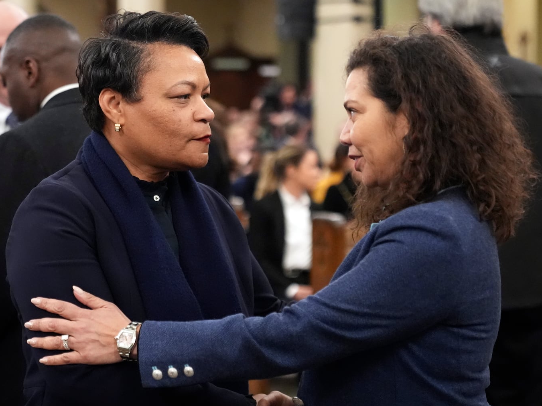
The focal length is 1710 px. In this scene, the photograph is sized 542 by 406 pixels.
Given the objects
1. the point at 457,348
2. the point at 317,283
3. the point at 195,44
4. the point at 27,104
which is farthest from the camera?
the point at 317,283

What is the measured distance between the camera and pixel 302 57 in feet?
126

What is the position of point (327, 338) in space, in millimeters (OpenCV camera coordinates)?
(123, 297, 3737)

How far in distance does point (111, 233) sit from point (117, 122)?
14.2 inches

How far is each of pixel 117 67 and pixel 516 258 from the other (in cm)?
303

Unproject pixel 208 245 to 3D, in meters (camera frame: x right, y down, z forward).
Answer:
(-0.16, 0.11, 4.41)

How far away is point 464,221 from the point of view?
3.77 meters

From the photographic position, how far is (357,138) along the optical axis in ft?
13.3

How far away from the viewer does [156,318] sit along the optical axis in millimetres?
4100

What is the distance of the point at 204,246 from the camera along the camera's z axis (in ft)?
14.5

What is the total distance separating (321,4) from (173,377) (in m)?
21.4

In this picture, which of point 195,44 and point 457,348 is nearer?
point 457,348

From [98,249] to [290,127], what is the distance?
15.9m

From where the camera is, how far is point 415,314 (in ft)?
12.0

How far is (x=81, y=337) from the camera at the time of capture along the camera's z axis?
3845mm

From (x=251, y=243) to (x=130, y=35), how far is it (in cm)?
835

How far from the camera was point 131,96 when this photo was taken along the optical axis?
14.1ft

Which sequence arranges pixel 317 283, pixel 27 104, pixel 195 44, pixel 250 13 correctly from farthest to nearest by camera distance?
pixel 250 13
pixel 317 283
pixel 27 104
pixel 195 44

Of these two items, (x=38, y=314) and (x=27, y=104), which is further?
(x=27, y=104)

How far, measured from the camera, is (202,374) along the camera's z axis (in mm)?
3827

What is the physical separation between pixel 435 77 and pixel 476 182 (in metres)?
0.26

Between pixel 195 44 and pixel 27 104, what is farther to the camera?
pixel 27 104

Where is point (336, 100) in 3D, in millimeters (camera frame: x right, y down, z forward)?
(1004, -1577, 26228)
